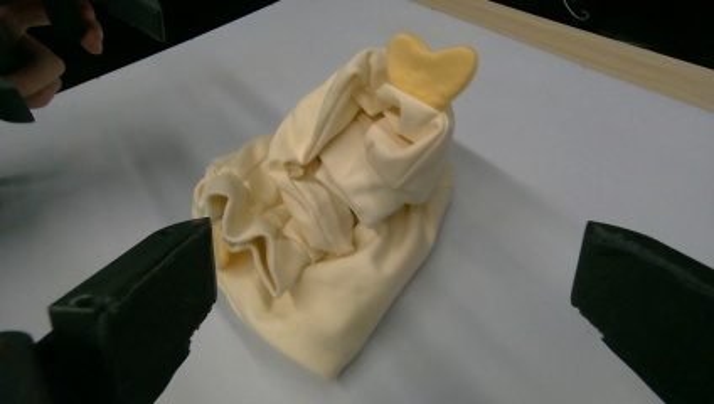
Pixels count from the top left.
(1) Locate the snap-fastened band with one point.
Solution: not visible
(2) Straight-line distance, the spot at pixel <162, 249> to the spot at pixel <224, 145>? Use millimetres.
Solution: 283
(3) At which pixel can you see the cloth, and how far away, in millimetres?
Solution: <337, 219>, 207 mm
